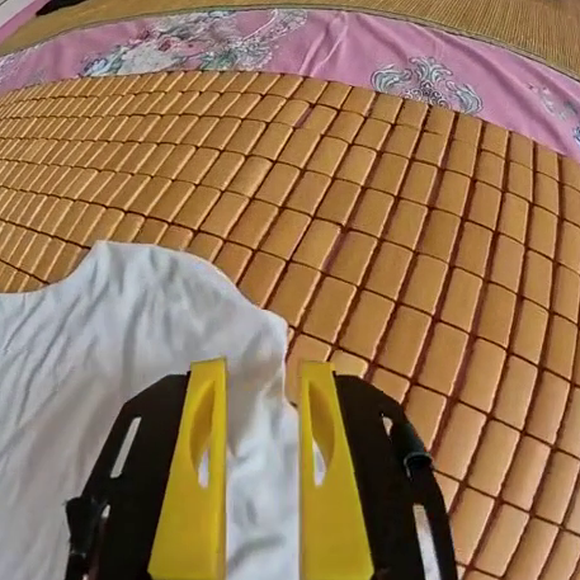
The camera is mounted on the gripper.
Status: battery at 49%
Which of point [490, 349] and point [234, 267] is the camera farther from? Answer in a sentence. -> The more distant is point [234, 267].
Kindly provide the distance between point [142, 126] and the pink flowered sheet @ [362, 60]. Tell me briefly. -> Close to 232 millimetres.
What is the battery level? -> 49%
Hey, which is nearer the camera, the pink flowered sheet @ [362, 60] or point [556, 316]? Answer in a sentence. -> It looks like point [556, 316] is nearer.
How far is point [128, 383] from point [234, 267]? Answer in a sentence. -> That's roughly 102 millimetres.
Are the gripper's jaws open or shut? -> Open
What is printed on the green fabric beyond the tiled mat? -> The fabric is pink, with a floral pattern.
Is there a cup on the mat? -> No, there is no cup in view.
